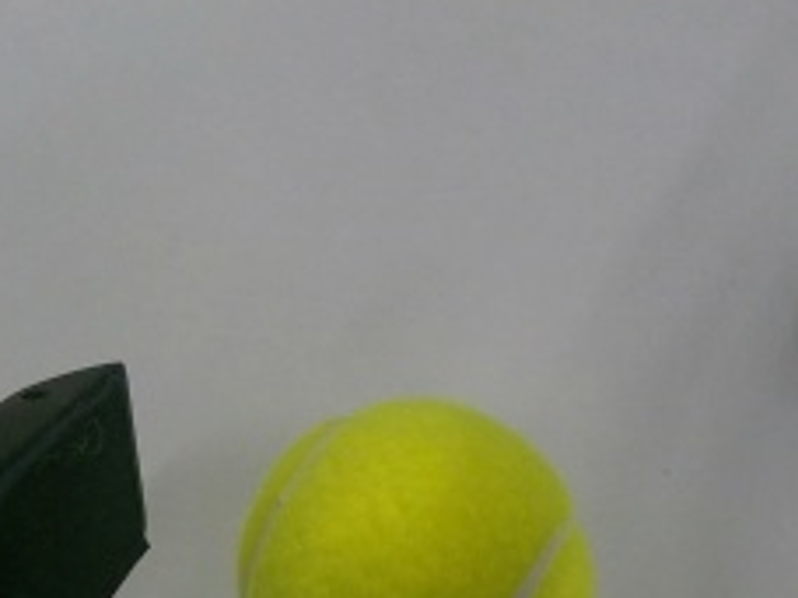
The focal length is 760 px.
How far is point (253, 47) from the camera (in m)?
0.240
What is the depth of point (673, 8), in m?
0.289
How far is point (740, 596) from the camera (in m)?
0.195
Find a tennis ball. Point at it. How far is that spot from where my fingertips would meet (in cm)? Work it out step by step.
Where the fingertips would meet: pixel (491, 395), depth ≈ 11.2 cm
Tennis ball: pixel (418, 578), depth ≈ 11.4 cm
Forward = object depth - fingertip depth = 11.4 - 11.2 = 0.2 cm
Right of the fingertips ≈ -1.1 cm
Down from the fingertips ≈ 2.8 cm
Distance = sqrt(forward^2 + right^2 + down^2) = sqrt(0.2^2 + (-1.1)^2 + 2.8^2) = 3.0 cm
